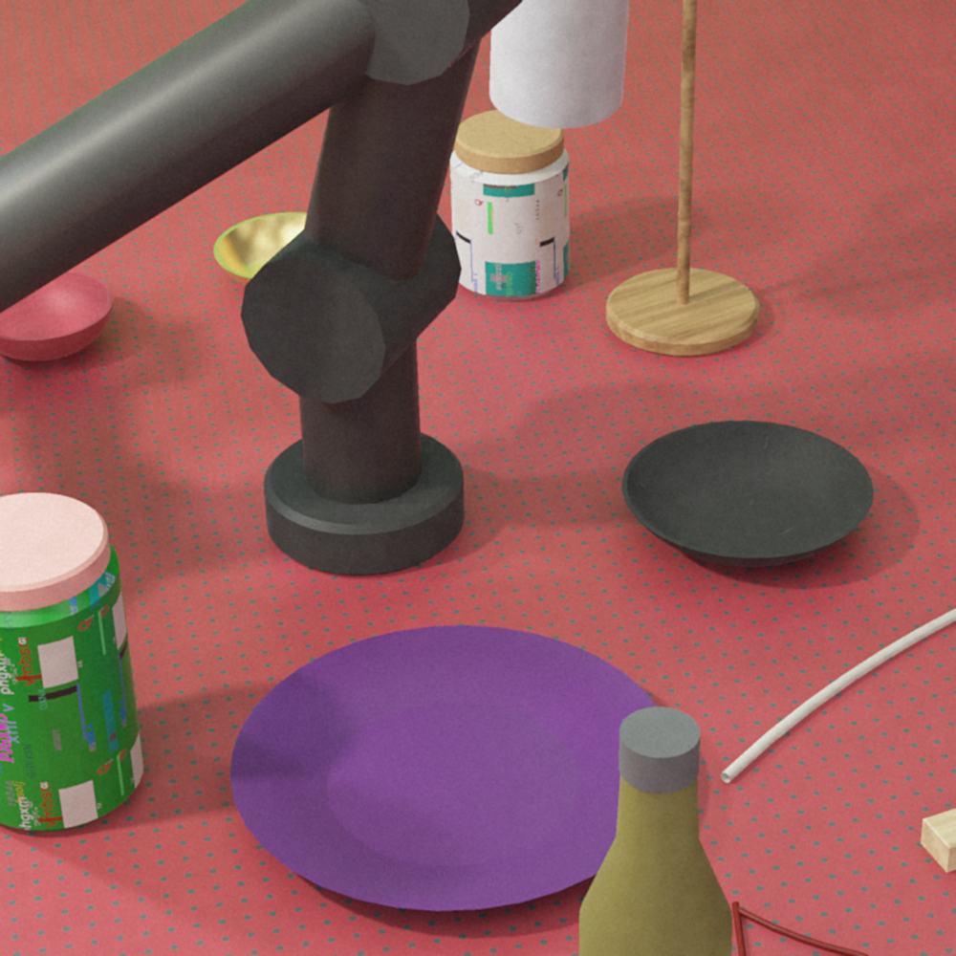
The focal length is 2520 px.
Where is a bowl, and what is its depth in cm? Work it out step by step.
Pixel: (748, 491)
Endpoints: (622, 493), (873, 493)
Size in pixels = 873 − 622 = 251 px
Physical size ≈ 14.2 cm
Distance = focal length × physical size / size in pixels = 2520 × 14.2 / 251 = 142.6 cm
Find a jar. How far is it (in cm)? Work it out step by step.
Pixel: (510, 206)
Endpoints: (452, 205), (568, 205)
Size in pixels = 568 − 452 = 116 px
Physical size ≈ 7.6 cm
Distance = focal length × physical size / size in pixels = 2520 × 7.6 / 116 = 165.1 cm
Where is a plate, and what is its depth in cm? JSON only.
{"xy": [439, 767], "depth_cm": 127.4}
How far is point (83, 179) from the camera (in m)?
1.248
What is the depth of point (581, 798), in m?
1.250
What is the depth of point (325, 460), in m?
1.411
